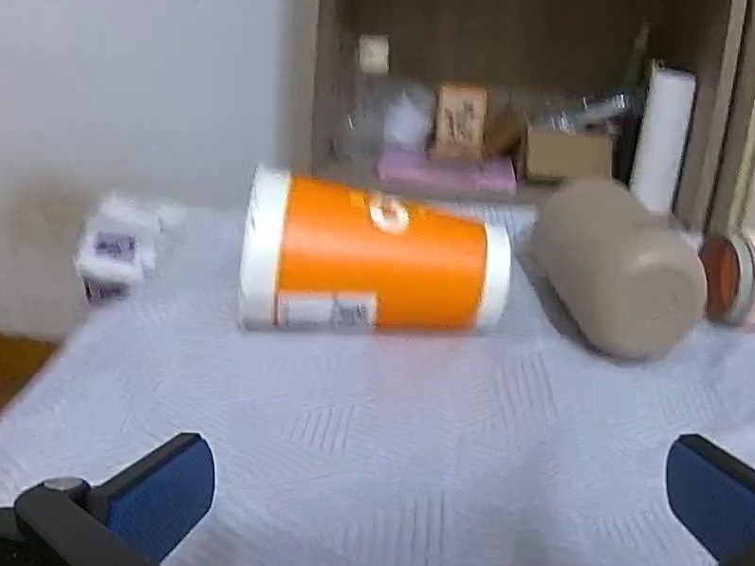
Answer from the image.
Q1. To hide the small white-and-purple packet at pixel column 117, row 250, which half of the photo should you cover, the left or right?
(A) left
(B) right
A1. (A)

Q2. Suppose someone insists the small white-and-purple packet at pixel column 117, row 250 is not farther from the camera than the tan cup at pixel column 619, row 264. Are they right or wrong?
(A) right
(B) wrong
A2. (B)

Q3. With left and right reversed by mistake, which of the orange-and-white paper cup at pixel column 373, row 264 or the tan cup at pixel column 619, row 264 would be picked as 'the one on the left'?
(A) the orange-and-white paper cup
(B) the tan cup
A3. (B)

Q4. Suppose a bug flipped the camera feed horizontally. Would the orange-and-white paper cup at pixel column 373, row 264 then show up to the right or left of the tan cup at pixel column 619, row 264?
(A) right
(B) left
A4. (A)

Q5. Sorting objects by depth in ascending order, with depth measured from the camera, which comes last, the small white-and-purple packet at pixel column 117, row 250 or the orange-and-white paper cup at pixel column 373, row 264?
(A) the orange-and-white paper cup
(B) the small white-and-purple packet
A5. (B)

